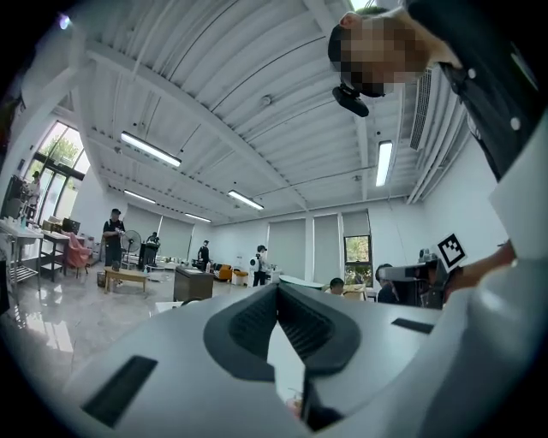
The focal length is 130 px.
Question: Can you estimate how far pixel (253, 197) is from pixel (294, 269) (metres)? A rough figure will do.
Answer: Pixel (253, 197) lies at a distance from pixel (294, 269) of about 2.6 m.

Question: How far back from the lens is pixel (272, 193) (metres)? A rough figure will do.
Answer: Along the camera's viewing axis, pixel (272, 193) is 3.5 m out.

Question: I'd like the distance from the camera to pixel (287, 156). [metres] A rough figure will do.
Answer: Measured from the camera, pixel (287, 156) is 2.2 m away.

